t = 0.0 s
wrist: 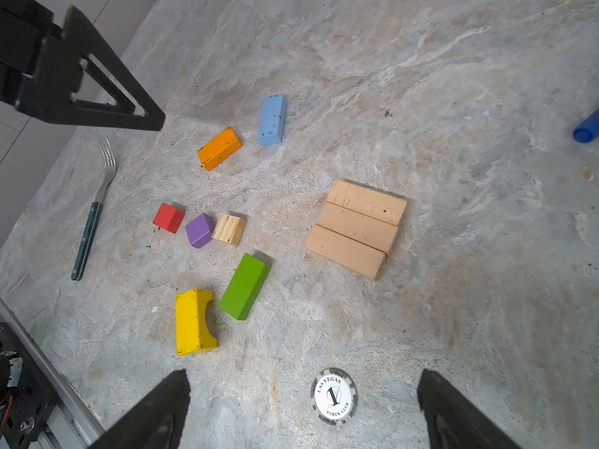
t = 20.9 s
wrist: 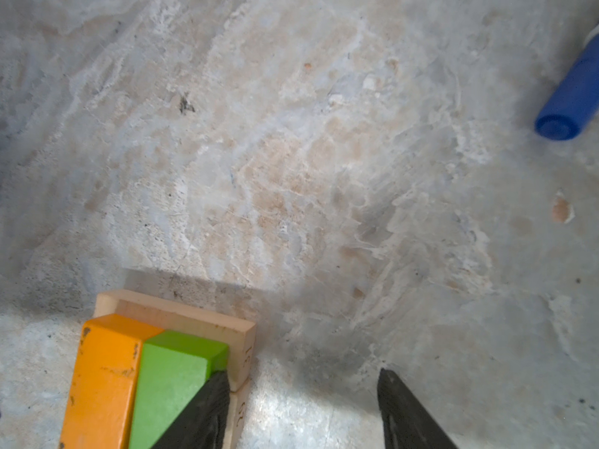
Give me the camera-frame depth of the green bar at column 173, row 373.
3.7 inches, roughly.

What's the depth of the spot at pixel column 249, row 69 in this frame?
5.1 inches from the camera.

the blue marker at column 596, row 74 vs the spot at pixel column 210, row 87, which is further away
The spot at pixel column 210, row 87.

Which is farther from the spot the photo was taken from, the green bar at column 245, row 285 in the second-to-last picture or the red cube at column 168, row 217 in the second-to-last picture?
The red cube is deeper.

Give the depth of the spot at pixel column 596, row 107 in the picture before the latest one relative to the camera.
Looks like 8.7 inches.

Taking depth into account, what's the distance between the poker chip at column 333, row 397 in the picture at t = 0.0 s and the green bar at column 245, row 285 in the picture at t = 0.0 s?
My estimate is 5.0 inches.

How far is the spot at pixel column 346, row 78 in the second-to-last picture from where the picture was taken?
About 12.9 inches from the camera.

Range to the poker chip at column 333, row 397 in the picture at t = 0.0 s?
Estimated at 8.2 inches.

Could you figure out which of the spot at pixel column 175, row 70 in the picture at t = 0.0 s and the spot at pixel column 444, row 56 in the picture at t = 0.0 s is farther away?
The farther one is the spot at pixel column 175, row 70 in the picture at t = 0.0 s.

